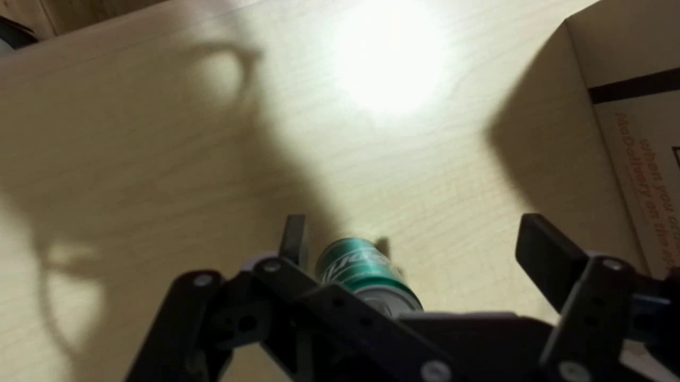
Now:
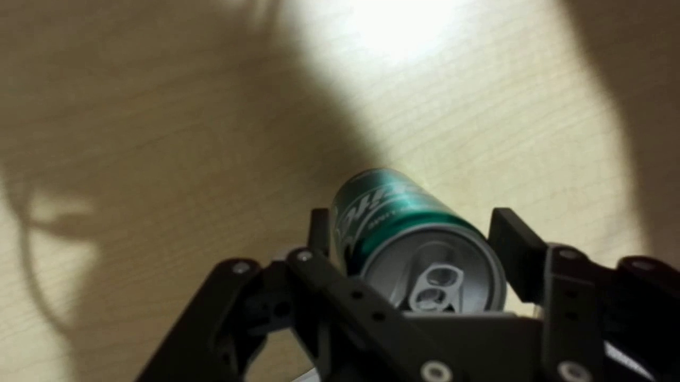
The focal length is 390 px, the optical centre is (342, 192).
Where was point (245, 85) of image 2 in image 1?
[262, 205]
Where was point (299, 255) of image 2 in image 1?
on the gripper
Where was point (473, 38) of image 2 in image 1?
[428, 171]
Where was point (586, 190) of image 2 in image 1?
[521, 278]
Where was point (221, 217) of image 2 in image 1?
hidden
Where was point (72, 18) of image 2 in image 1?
[141, 162]
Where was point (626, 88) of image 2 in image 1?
[544, 203]
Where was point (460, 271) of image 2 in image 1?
hidden
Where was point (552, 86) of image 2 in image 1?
[489, 203]
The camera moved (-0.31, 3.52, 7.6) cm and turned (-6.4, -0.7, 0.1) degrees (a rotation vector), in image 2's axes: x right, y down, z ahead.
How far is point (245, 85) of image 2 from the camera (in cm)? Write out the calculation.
In image 1: (262, 205)
Lens distortion: small
Without the rotation = (262, 205) rotated by (6.4, 0.7, -0.1) degrees = (267, 162)
Disparity in y = 162 - 85 = 77 px
Pixels from centre = 162 - 192 = -30 px
Depth = (focal length · move down - pixels from centre · move ahead) / disparity = (390 · 3.52 - (-30) · 7.6) / 77 = (1372.8 - (-228)) / 77 = 1600.8 / 77 = 20.8 cm
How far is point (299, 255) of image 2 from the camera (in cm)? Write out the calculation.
In image 1: it moves with the camera, so can't triangulate
Depth ≈ 12.0 cm
